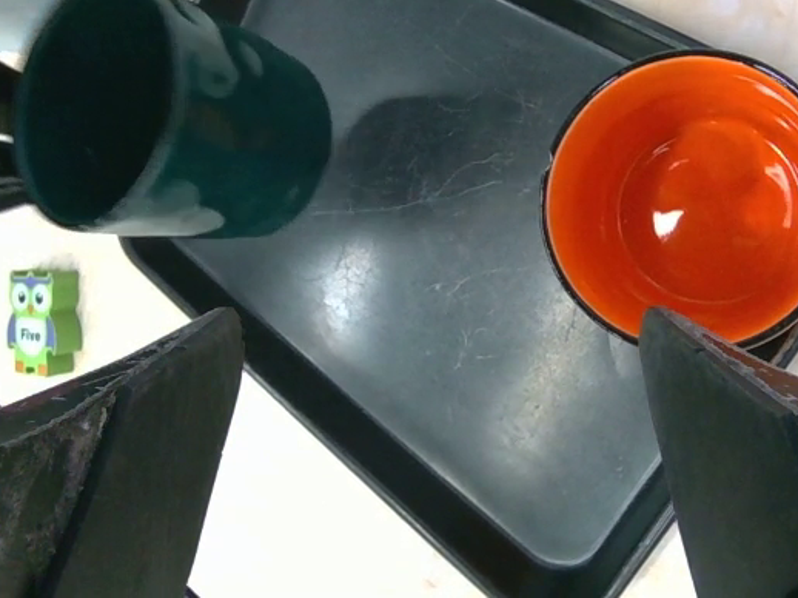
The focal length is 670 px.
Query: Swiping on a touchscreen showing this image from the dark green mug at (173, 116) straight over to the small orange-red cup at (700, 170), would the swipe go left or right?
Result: right
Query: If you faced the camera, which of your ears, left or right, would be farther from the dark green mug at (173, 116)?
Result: left
